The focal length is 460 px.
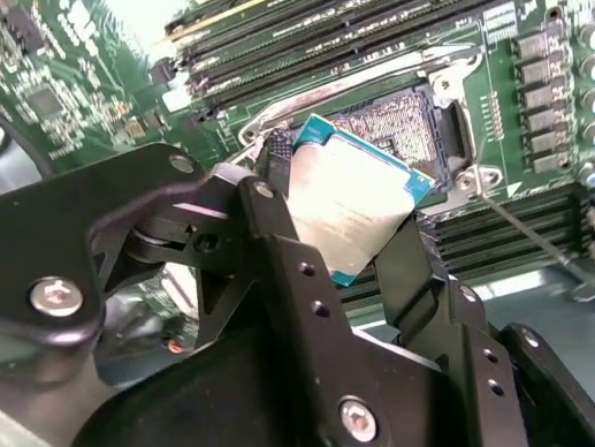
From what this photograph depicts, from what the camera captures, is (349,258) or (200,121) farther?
(200,121)

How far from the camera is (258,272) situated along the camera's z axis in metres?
0.087

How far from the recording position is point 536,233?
21.6cm

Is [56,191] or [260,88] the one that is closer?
[56,191]

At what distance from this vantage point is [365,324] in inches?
9.99

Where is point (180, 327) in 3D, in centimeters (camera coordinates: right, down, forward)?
(-6.5, 5.8, 25.4)

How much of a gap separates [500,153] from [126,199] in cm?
16.6

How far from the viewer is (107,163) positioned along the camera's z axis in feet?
0.300

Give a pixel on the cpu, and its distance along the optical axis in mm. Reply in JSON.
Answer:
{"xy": [351, 206], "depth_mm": 147}

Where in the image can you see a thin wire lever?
(528,232)

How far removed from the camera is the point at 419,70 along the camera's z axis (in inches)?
7.00

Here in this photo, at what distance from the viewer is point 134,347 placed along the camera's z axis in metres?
0.300

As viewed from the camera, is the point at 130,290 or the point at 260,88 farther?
the point at 130,290

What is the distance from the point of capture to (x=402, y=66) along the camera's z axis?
0.178 meters

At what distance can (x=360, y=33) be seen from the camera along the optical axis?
17.0cm

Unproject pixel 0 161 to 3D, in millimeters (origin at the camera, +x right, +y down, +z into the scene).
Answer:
(-145, -30, 225)

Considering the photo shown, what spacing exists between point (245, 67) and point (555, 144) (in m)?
0.131

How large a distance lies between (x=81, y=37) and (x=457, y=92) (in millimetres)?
148
